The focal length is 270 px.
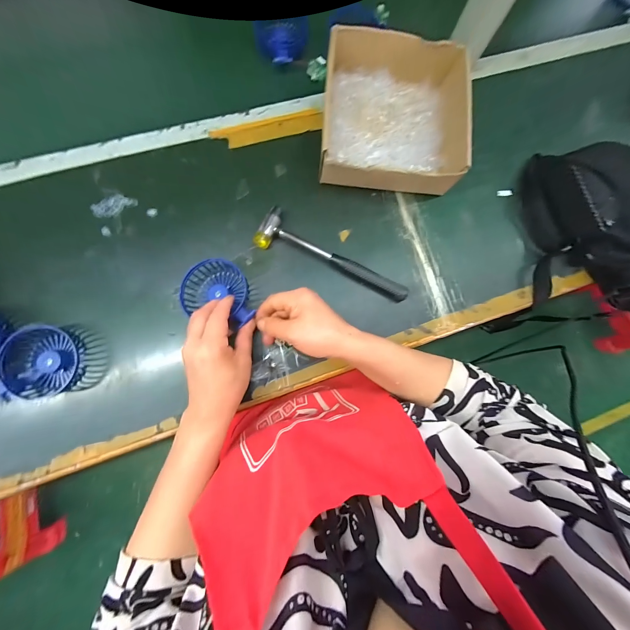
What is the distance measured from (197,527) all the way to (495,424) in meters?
0.309

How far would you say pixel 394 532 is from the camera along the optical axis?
213 millimetres

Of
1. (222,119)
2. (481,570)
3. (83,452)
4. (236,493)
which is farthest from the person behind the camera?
(222,119)

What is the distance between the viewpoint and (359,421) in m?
0.292

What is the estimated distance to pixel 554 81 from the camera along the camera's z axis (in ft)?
1.502

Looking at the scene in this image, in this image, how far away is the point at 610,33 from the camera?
442mm

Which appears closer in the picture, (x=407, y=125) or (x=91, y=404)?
(x=91, y=404)

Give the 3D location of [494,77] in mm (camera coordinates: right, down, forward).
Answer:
(298, -394, 443)

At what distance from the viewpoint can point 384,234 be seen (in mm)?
421

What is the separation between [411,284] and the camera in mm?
412

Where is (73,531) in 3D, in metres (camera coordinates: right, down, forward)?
(-0.840, 0.752, 0.928)

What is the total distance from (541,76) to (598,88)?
9.4cm

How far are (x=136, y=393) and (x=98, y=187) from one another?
0.295 meters

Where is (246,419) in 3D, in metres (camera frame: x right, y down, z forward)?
(-0.110, 0.168, 0.428)

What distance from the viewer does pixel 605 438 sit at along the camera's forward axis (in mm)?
1077

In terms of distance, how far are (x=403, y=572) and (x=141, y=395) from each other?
0.353 m

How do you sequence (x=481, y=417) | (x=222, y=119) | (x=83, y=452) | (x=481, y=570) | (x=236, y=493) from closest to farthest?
(x=481, y=570), (x=236, y=493), (x=481, y=417), (x=83, y=452), (x=222, y=119)

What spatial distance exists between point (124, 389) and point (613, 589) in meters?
0.473

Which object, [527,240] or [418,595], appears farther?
[527,240]

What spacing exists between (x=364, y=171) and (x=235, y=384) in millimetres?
319

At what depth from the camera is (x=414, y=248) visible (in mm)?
419

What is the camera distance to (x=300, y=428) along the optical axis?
11.39 inches

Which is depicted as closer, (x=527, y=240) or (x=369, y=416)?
(x=369, y=416)
